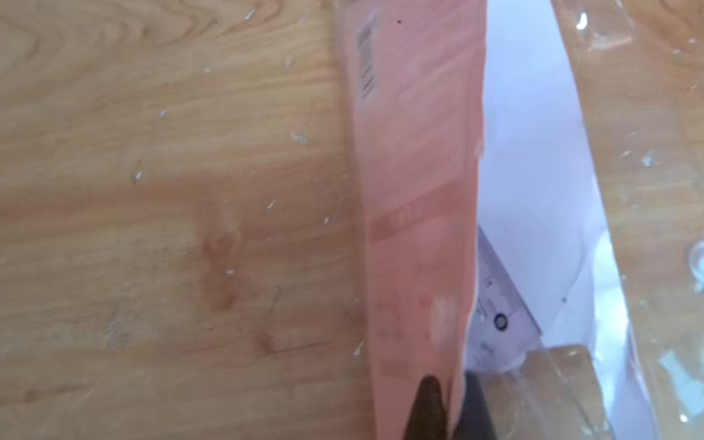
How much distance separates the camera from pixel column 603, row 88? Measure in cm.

16.2 cm

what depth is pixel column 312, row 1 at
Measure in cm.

19.2 cm

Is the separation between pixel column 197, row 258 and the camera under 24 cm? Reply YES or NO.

YES

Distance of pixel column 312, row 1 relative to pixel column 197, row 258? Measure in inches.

4.2 in

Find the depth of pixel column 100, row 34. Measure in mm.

206 mm

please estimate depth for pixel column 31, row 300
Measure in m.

0.191 m

